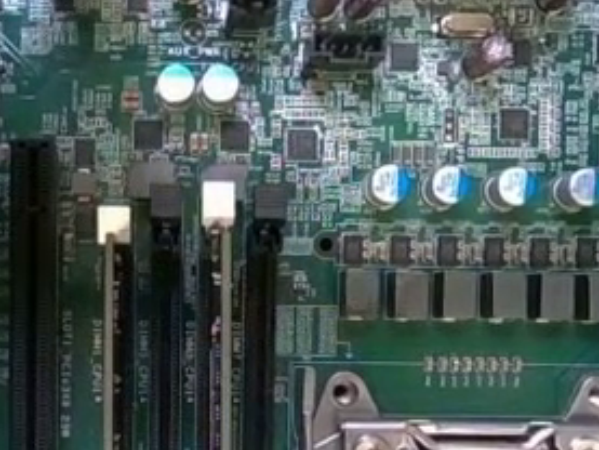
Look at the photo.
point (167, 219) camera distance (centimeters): 17.0
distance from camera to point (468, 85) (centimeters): 19.9
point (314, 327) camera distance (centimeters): 18.7
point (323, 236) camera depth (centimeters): 19.0
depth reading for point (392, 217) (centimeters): 19.3
